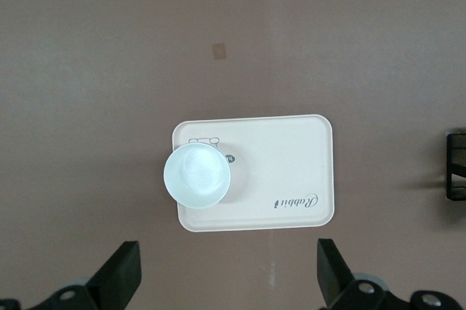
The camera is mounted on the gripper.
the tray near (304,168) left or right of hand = right
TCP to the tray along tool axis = 41 cm
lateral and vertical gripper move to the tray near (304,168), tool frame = 12 cm right, 4 cm down
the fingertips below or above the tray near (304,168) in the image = below
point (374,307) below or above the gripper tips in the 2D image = below
